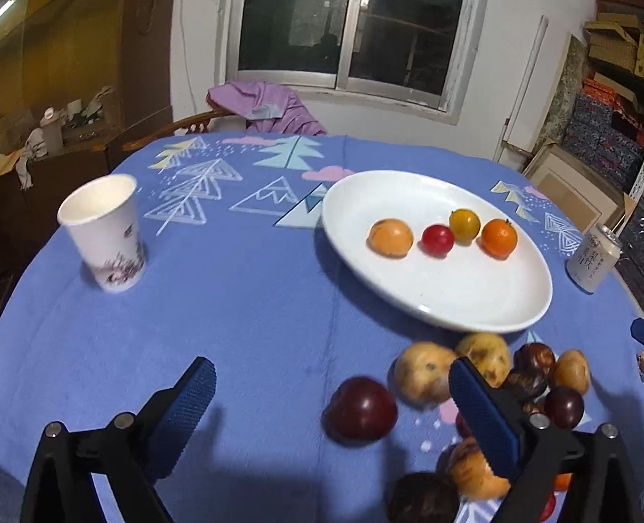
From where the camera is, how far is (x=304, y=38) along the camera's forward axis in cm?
109.8

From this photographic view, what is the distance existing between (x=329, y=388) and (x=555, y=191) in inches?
58.60

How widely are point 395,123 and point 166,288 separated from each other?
1341mm

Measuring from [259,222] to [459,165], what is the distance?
17.54 inches

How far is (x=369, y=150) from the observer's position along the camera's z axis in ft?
1.616

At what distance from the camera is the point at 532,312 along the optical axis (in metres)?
0.207

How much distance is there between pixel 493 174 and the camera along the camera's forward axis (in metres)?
0.529

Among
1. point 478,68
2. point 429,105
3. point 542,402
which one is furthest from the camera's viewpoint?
point 429,105

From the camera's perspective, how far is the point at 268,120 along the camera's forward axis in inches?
37.25

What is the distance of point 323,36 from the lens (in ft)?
3.572

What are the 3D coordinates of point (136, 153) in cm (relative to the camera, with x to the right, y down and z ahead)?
(-34.5, -20.7, 43.3)

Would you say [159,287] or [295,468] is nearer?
[295,468]

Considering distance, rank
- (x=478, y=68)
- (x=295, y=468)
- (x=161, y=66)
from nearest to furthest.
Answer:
1. (x=295, y=468)
2. (x=161, y=66)
3. (x=478, y=68)

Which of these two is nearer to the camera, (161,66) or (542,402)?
(542,402)

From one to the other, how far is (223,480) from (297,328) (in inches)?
4.76

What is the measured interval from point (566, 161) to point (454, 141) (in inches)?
24.31

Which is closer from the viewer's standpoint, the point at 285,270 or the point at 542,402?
the point at 542,402

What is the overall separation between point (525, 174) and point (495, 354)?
157.8 centimetres

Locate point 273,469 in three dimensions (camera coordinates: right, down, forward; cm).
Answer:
(-2.9, 11.7, 13.2)

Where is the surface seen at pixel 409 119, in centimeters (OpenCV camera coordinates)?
(41.6, -69.8, 124.7)

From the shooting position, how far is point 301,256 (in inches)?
10.64

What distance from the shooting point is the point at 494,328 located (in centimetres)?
17.7

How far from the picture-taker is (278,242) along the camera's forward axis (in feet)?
0.924
